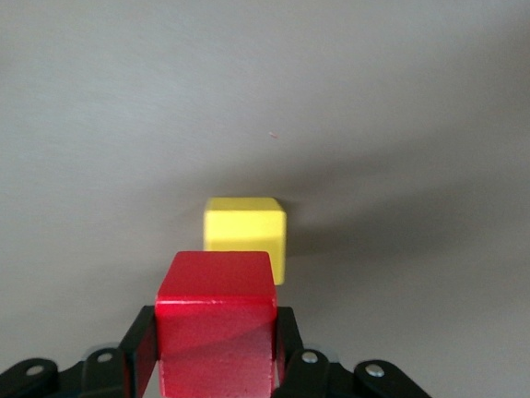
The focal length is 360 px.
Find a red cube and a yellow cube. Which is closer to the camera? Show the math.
Red cube: pixel (216, 326), depth ≈ 14.4 cm
Yellow cube: pixel (245, 235), depth ≈ 22.6 cm
Depths: 14.4 < 22.6
Closer: red cube
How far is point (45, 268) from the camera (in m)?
0.270
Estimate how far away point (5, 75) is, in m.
0.246
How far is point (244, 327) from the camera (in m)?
0.144
